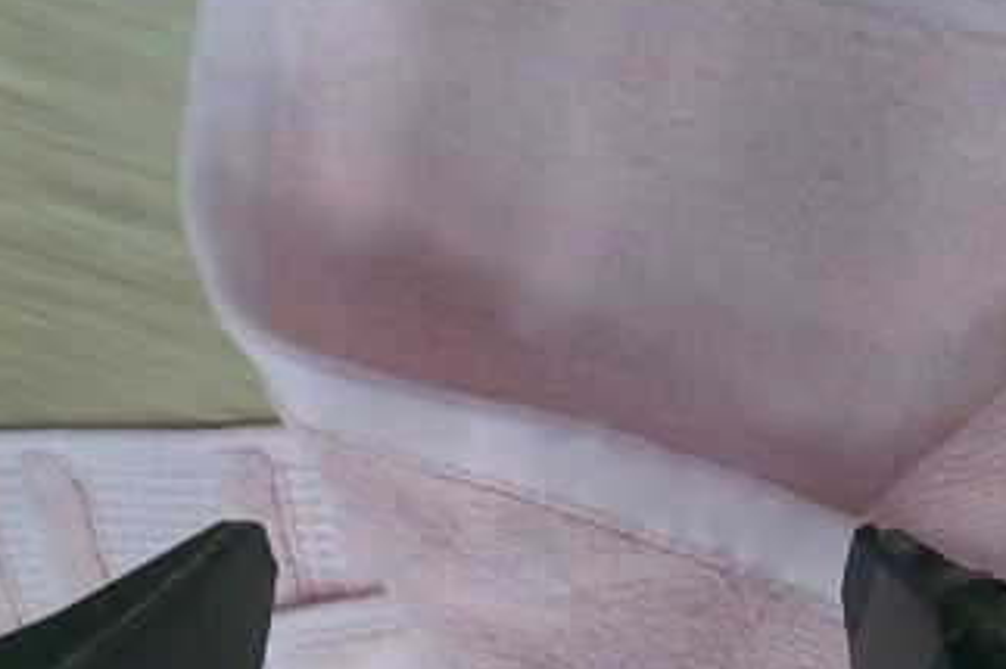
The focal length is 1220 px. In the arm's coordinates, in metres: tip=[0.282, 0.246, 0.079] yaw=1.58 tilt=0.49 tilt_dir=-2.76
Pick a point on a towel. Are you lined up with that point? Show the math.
Towel: at (643, 250)
Spot straight below the gripper: (632, 357)
Gap right in the picture: about 0.001 m
Gap up in the picture: about 0.019 m
Picture right, in the arm's axes = (cos(yaw), sin(yaw)) = (cos(1.58), sin(1.58)) = (-0.009, 1.000)
Picture up, in the arm's axes = (-sin(yaw), cos(yaw)) = (-1.000, -0.009)
Move = gap right * picture right + gap up * picture up = 0.001 * (-0.009, 1.000) + 0.019 * (-1.000, -0.009) = (-0.019, 0.001) m
Target = tip + move = (0.282, 0.246) + (-0.019, 0.001) = (0.263, 0.247) m
Length of the move = sqrt((-0.019)^2 + 0.001^2) = 0.019 m
Lined up (within 0.02 m)? 0.019 < 0.02, so yes
